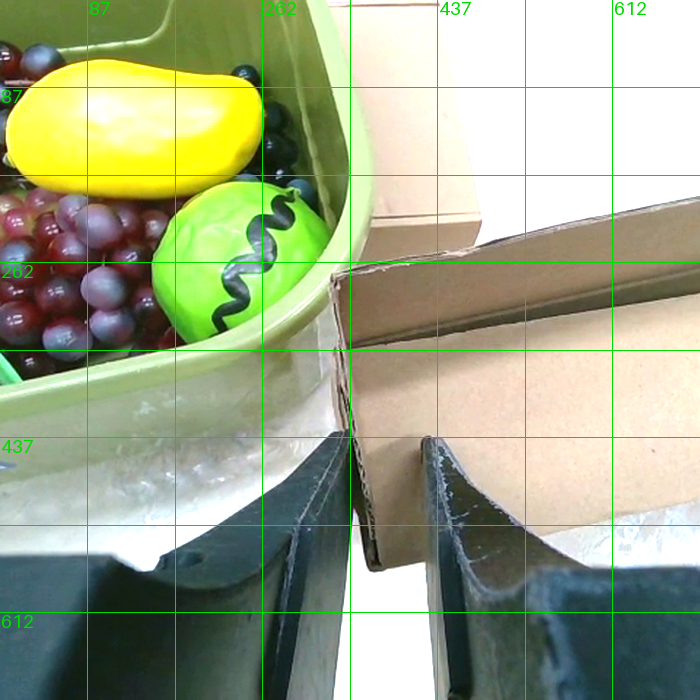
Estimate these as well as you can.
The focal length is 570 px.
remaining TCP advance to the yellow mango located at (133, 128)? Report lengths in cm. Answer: 17.4
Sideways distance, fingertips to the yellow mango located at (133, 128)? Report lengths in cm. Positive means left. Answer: 12.4
